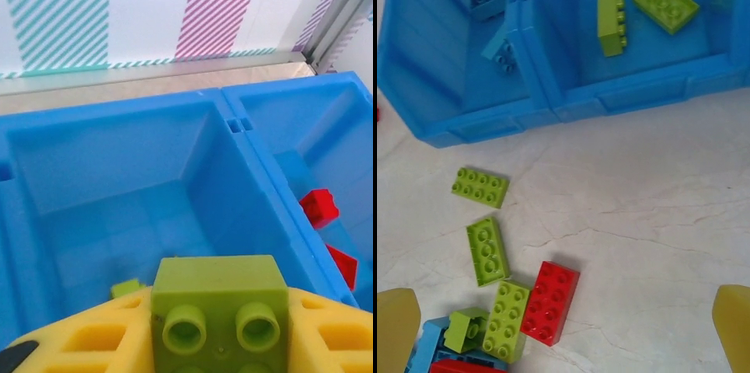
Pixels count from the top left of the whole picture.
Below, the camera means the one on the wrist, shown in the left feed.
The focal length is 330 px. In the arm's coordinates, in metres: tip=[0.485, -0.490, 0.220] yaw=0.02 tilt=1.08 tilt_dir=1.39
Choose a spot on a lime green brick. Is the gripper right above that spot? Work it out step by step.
Lime green brick: pixel (219, 303)
Where the gripper would land: (221, 305)
Error right in the picture ≈ -0.007 m
Error up in the picture ≈ -0.004 m
Picture right, in the arm's axes = (cos(yaw), sin(yaw)) = (cos(0.02), sin(0.02)) = (1.000, 0.020)
Picture up, in the arm's axes = (-sin(yaw), cos(yaw)) = (-0.020, 1.000)
Move = error right × picture right + error up × picture up = -0.007 × (1.000, 0.020) + (-0.004) × (-0.020, 1.000) = (-0.007, -0.004) m
Target = tip + move = (0.485, -0.490) + (-0.007, -0.004) = (0.478, -0.494) m
Distance to move = √((-0.007)² + (-0.004)²) = 0.008 m
Lined up (within 0.02 m)? 0.008 < 0.02, so yes
